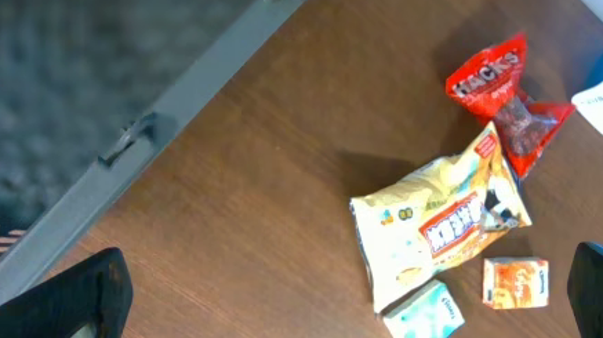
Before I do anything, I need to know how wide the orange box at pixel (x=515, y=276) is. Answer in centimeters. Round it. Roughly 6 centimeters.
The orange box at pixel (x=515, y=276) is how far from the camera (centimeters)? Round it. Roughly 52 centimeters.
